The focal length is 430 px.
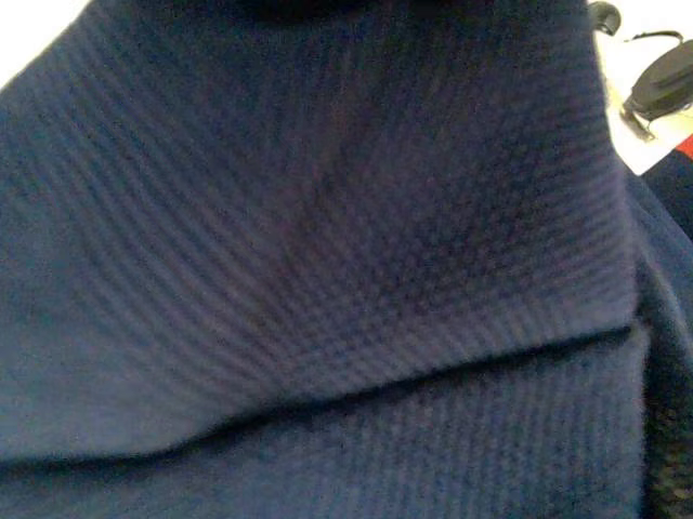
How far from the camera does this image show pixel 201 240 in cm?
8.4

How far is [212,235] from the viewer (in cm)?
8.4
